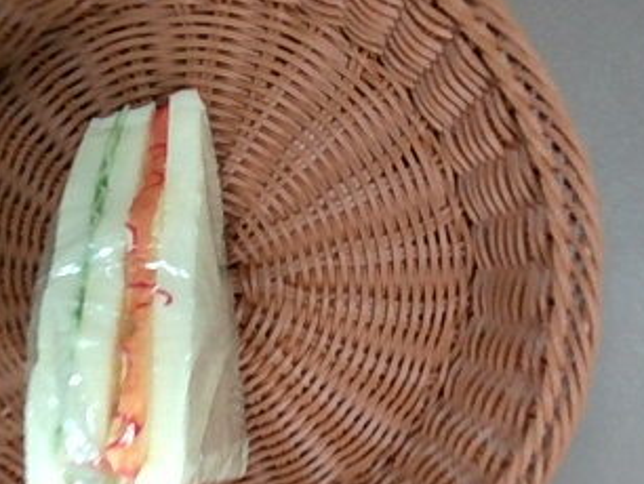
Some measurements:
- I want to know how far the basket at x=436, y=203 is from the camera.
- approx. 12.5 inches
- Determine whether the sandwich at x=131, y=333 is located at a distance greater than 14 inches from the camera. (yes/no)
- no
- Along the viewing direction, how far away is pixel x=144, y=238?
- approx. 10.1 inches
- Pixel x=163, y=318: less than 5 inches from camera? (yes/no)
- no
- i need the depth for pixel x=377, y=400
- approx. 12.8 inches
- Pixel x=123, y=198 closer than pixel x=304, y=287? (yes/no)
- yes
